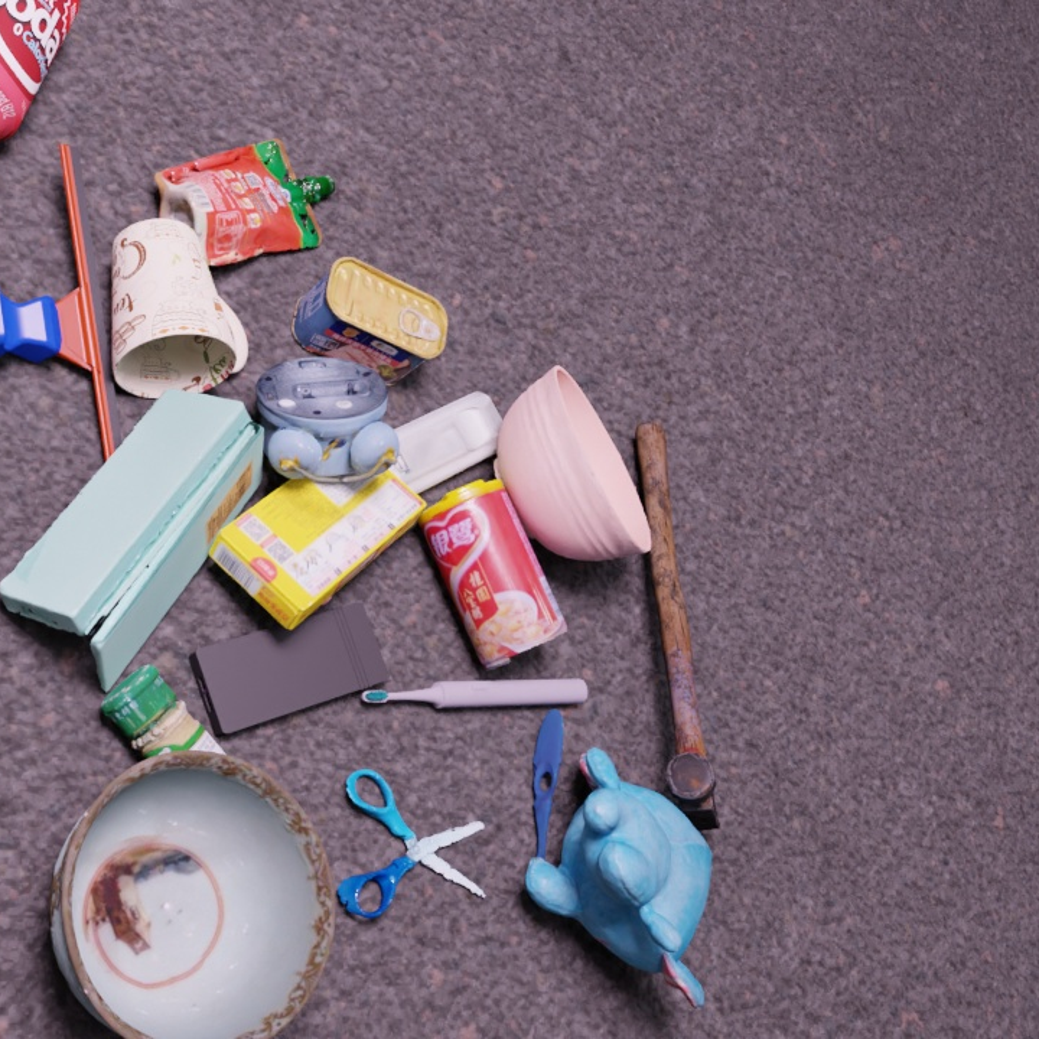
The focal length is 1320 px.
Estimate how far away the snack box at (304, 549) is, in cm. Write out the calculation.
Edge pixels: (247, 593), (392, 468)
Actual size ≈ 12.8 cm
Size in the image = √((392 − 247)² + (593 − 468)²) = 191 px
Distance = focal length × actual size / size in the image = 1320 × 12.8 / 191 = 88.5 cm
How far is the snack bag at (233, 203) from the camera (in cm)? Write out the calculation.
Edge pixels: (159, 216), (333, 182)
Actual size ≈ 12.9 cm
Size in the image = √((333 − 159)² + (216 − 182)²) = 177 px
Distance = focal length × actual size / size in the image = 1320 × 12.9 / 177 = 96.2 cm
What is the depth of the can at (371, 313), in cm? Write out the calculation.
Edge pixels: (306, 293), (437, 356)
Actual size ≈ 10.6 cm
Size in the image = √((437 − 306)² + (356 − 293)²) = 145 px
Distance = focal length × actual size / size in the image = 1320 × 10.6 / 145 = 96.5 cm
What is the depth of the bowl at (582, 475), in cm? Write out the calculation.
Edge pixels: (544, 373), (643, 553)
Actual size ≈ 15.2 cm
Size in the image = √((643 − 544)² + (553 − 373)²) = 205 px
Distance = focal length × actual size / size in the image = 1320 × 15.2 / 205 = 97.9 cm
